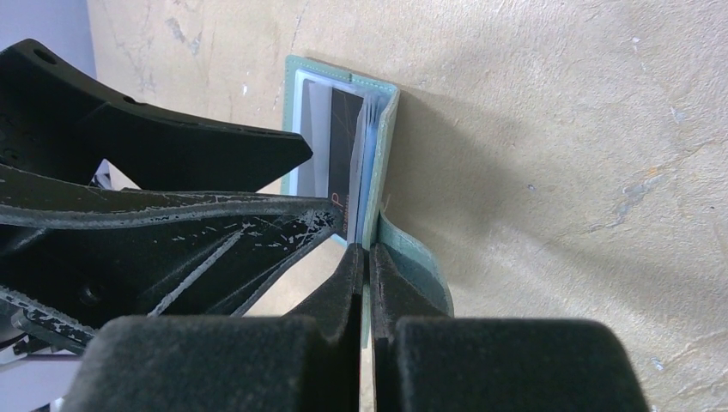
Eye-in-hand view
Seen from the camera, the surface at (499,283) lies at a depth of 17.4 cm.
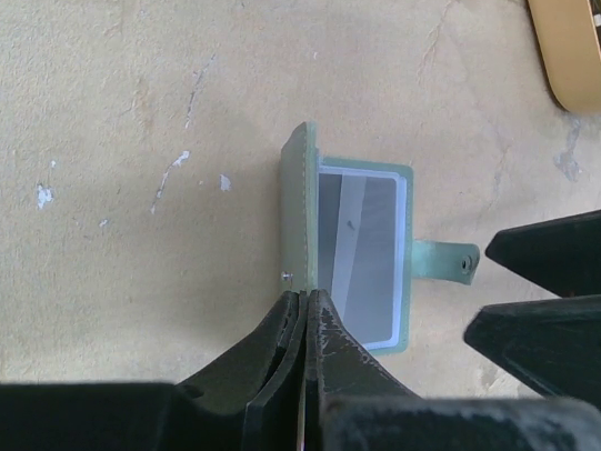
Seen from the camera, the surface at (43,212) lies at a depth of 18.4 cm.
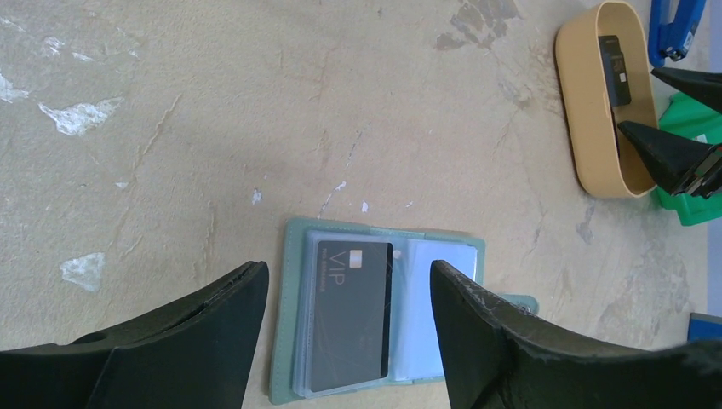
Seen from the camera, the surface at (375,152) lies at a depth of 24.8 cm.
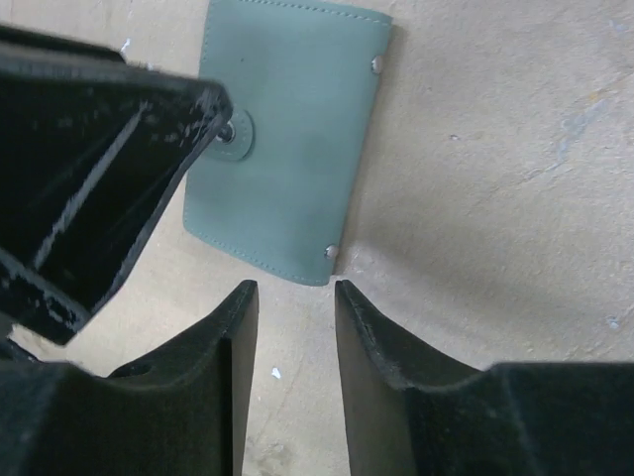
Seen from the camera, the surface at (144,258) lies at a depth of 24.6 cm.
